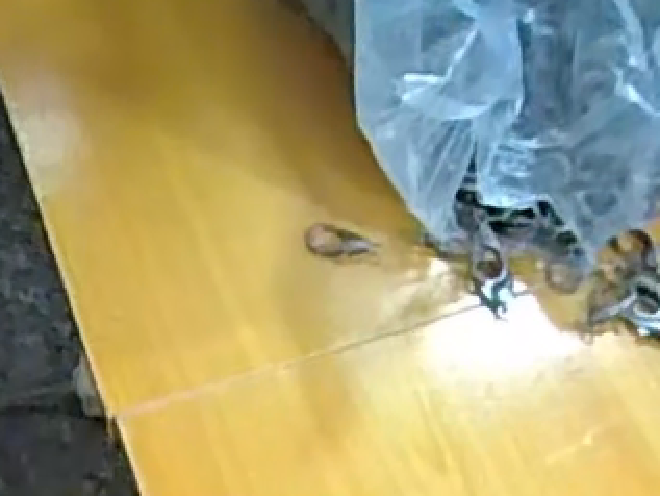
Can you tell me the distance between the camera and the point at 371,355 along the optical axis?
0.417m

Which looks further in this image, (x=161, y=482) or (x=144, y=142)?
(x=144, y=142)

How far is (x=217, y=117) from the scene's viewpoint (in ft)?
1.616

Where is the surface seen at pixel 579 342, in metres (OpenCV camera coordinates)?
(0.089, 0.034, 0.426)

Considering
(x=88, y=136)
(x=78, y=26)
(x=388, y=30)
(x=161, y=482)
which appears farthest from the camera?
(x=78, y=26)

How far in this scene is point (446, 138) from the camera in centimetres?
41.6

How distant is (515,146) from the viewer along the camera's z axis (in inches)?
17.31

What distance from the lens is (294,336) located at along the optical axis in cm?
41.9

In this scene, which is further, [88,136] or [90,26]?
[90,26]

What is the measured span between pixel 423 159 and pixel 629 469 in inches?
4.91

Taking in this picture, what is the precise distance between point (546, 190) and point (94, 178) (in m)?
0.170

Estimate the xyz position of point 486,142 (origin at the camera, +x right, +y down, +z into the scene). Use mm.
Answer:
(56, -38, 428)

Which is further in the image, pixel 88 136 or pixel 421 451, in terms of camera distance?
pixel 88 136

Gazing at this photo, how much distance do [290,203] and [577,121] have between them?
4.40 inches

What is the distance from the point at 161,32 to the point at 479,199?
0.178m

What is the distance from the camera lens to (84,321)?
41.6 cm

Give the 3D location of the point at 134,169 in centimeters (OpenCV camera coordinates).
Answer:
(-7.5, -3.0, 46.0)

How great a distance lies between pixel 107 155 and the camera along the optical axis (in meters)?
0.464

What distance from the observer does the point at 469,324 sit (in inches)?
16.89

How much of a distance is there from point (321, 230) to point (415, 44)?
0.078 m

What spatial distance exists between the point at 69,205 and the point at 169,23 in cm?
12.4

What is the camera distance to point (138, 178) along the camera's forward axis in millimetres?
457

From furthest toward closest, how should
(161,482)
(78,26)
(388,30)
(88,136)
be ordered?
1. (78,26)
2. (88,136)
3. (388,30)
4. (161,482)
